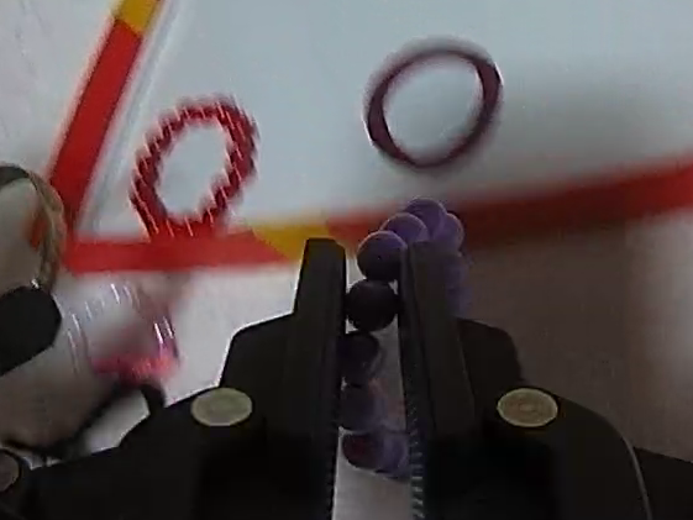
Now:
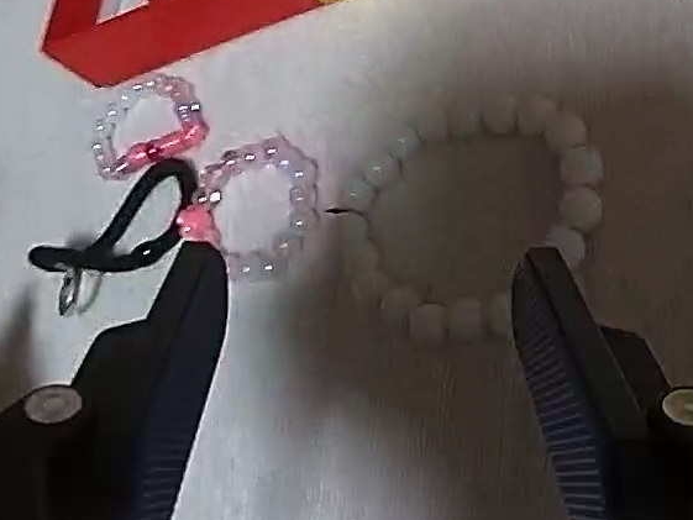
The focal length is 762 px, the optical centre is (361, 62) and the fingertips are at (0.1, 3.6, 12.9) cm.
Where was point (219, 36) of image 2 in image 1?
[198, 262]
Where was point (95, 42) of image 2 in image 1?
[78, 249]
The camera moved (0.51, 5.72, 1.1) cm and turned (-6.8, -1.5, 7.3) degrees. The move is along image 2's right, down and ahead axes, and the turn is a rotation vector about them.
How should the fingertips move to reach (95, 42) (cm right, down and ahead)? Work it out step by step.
Same point in image 1: (78, 249)
Lens distortion: too large to triangulate
Depth by eye ~ 26.3 cm
Right of the camera ~ -9.6 cm
Down from the camera ~ -0.7 cm
From the fingertips = (right, down, depth) - fingertips = (-9.6, -0.7, 26.3) - (0.1, 3.6, 12.9) = (-9.7, -4.3, 13.4) cm
Between the fingers? no
